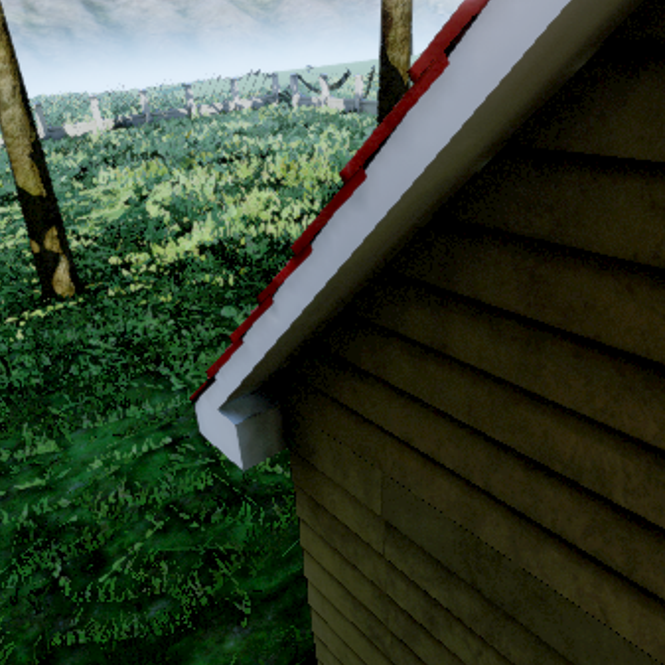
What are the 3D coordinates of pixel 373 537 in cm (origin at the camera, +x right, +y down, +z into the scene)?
(21, 100, 309)

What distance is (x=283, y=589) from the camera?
21.3ft

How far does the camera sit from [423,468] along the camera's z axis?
2606mm

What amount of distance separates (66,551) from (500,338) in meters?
6.74

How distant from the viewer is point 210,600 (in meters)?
6.35

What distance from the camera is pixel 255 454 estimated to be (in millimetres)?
3432

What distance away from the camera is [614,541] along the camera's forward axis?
6.30ft

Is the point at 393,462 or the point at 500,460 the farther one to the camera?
the point at 393,462

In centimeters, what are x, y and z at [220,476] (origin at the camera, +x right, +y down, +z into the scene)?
(-146, 188, 829)

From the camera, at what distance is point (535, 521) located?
7.16 feet

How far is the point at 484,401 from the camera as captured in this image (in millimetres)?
2175

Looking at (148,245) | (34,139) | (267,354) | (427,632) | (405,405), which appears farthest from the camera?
(148,245)

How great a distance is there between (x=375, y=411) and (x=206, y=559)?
505cm

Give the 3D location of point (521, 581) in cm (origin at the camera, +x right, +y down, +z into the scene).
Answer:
(70, 92, 231)

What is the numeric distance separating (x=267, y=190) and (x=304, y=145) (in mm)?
10174

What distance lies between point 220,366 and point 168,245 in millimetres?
13985

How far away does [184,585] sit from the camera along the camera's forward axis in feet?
22.1

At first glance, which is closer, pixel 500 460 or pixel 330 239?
pixel 330 239

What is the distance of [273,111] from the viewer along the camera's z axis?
39.0 m

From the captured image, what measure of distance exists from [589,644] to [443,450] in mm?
812

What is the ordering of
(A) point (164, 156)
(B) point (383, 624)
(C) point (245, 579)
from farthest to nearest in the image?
(A) point (164, 156)
(C) point (245, 579)
(B) point (383, 624)

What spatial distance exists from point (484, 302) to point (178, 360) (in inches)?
385

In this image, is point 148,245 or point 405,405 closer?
point 405,405
